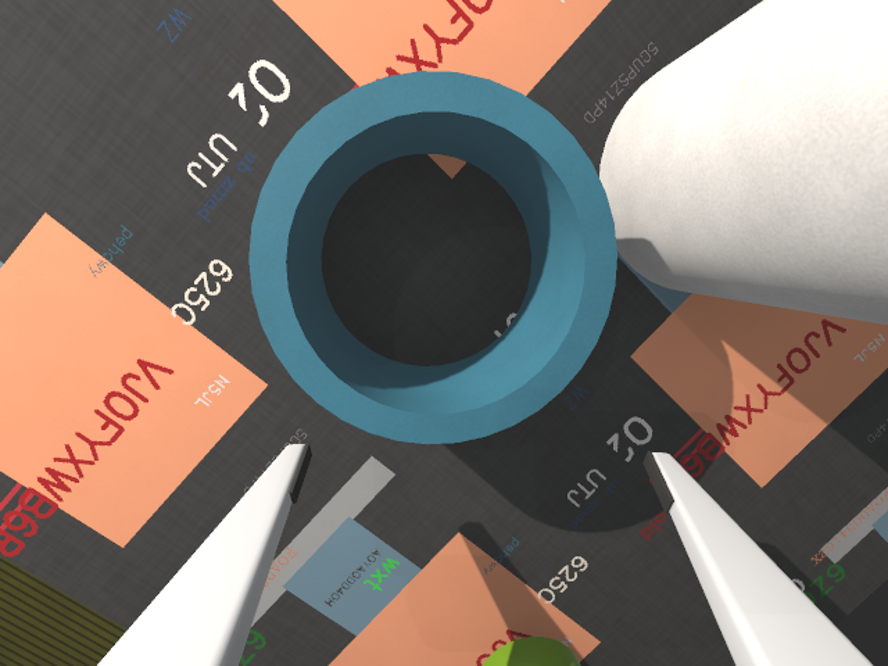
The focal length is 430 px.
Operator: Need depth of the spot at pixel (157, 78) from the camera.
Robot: about 13.7 centimeters
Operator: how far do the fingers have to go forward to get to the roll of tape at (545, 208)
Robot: about 4.7 centimeters
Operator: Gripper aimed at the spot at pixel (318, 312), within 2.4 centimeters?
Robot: no
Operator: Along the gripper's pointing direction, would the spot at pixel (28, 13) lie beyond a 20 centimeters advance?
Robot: no
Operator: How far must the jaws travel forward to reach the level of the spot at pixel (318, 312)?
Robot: about 3.0 centimeters
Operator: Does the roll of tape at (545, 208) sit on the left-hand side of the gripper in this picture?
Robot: no
